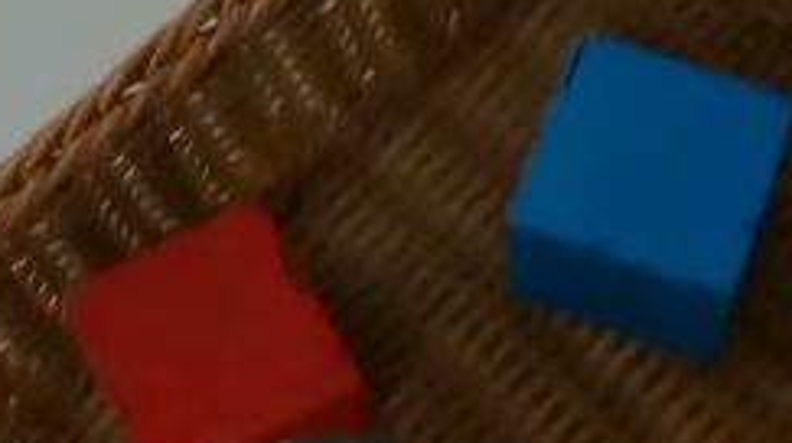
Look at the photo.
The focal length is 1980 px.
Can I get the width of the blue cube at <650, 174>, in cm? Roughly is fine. About 5 centimeters.
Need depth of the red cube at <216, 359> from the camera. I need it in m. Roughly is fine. Its depth is about 0.42 meters.
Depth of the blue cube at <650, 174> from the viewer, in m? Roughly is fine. 0.43 meters, roughly.
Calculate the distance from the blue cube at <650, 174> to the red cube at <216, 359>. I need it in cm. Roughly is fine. Looks like 10 centimeters.
